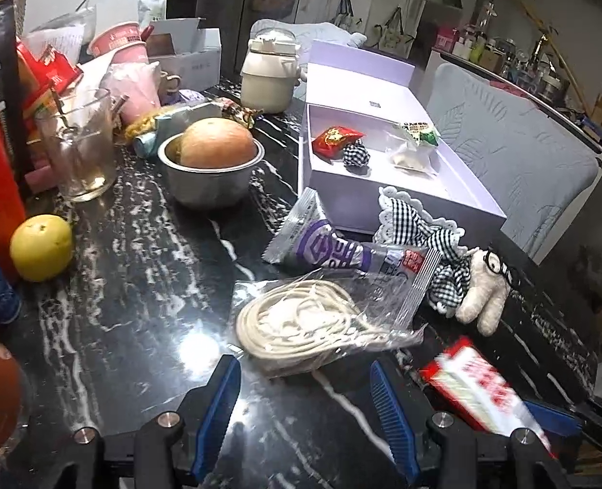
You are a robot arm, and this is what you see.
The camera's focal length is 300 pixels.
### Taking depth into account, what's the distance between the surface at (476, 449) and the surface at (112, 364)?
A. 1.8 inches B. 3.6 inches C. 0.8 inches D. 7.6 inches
D

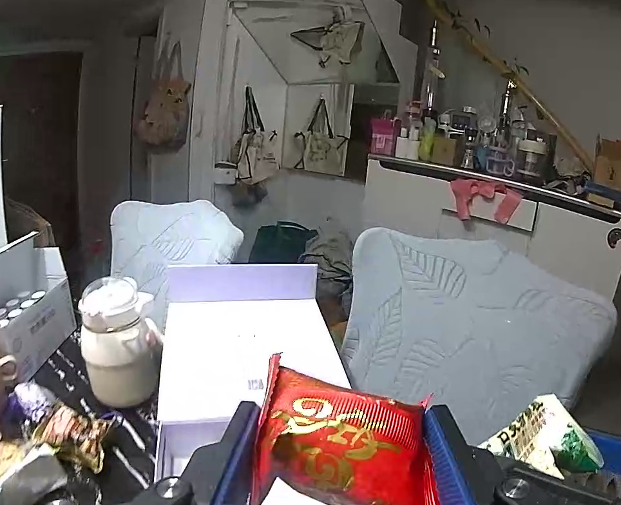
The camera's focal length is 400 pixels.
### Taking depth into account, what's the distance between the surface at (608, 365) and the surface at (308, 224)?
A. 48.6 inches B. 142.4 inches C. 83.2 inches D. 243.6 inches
C

